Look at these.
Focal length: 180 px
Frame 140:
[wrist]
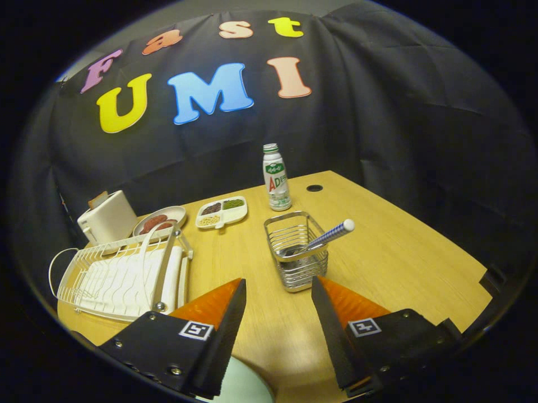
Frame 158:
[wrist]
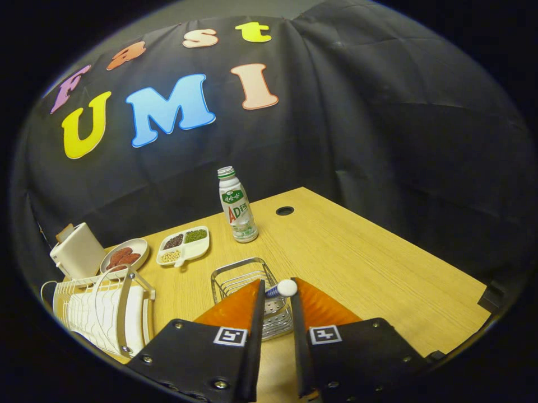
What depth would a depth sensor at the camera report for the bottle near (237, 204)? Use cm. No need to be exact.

Maybe 38 cm.

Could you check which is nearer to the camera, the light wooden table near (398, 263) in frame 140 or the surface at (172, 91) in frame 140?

The light wooden table near (398, 263) in frame 140 is nearer.

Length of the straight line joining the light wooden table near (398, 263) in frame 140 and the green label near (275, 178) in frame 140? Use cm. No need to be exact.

About 35 cm.

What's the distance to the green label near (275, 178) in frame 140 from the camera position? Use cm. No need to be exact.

Roughly 45 cm from the viewpoint.

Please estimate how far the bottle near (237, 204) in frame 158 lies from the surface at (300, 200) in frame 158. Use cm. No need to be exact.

It comes to 28 cm.

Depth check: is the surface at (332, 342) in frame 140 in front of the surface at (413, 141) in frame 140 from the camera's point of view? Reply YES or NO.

YES

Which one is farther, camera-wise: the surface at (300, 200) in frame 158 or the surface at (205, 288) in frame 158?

Probably the surface at (300, 200) in frame 158.

